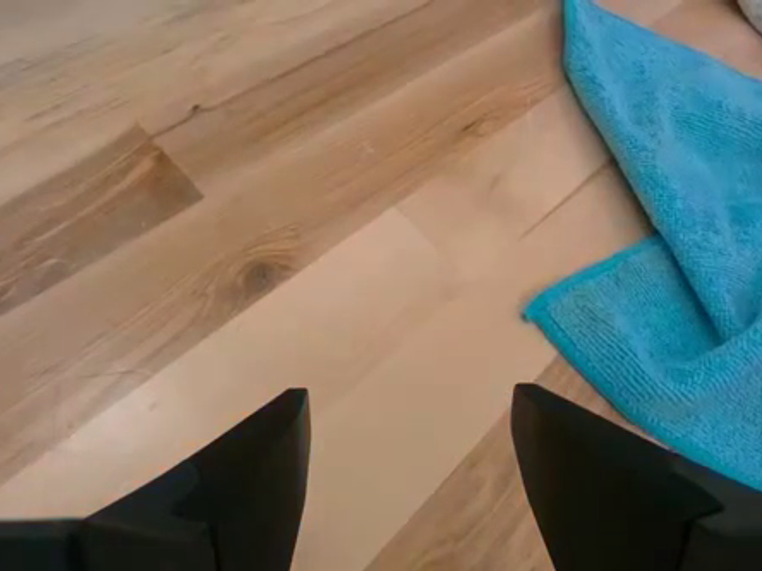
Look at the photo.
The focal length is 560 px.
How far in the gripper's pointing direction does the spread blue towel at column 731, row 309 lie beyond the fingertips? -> Roughly 12.2 cm.
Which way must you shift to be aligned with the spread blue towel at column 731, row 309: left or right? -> I'm going with right.
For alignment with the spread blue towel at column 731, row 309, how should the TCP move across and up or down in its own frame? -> You'd move 14.6 cm right and 2.2 cm down.
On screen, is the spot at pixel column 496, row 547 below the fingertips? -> Yes.
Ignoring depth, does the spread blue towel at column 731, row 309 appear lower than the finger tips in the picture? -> No.
